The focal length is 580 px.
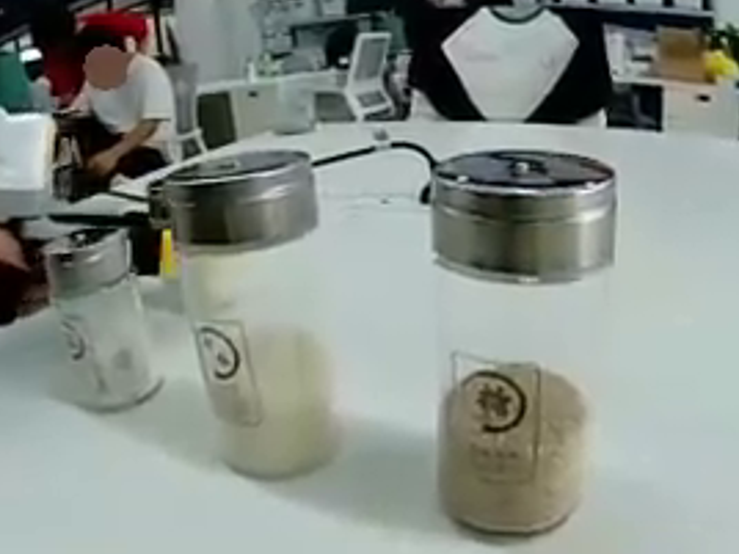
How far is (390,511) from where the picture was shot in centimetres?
20.1

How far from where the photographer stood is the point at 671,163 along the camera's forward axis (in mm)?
716

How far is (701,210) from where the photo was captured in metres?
0.511

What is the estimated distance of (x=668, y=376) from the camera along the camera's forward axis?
263mm

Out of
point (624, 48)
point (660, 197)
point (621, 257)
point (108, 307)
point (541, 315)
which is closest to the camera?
point (541, 315)

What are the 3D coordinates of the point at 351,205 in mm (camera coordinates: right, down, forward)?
(-18, -74, 596)

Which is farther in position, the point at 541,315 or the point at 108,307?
the point at 108,307

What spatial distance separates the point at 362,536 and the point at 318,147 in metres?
0.829

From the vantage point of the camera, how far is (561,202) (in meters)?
0.137

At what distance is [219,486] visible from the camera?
0.220 m

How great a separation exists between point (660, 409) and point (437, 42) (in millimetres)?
1218

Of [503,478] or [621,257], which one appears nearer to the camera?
[503,478]

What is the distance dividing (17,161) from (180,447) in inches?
7.49

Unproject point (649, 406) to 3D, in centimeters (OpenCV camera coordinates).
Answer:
(13.1, 5.8, 24.4)

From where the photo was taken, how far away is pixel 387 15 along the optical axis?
3.648 m

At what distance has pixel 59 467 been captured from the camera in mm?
231

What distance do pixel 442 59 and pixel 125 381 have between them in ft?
3.931

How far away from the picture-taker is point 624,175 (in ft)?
2.150

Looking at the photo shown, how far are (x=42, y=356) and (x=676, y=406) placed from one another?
370mm

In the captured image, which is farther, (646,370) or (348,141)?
(348,141)

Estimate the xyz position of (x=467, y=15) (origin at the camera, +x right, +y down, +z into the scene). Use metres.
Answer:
(0.237, -0.627, 1.279)

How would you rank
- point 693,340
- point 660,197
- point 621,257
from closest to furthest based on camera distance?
point 693,340, point 621,257, point 660,197

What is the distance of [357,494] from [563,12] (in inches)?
50.30
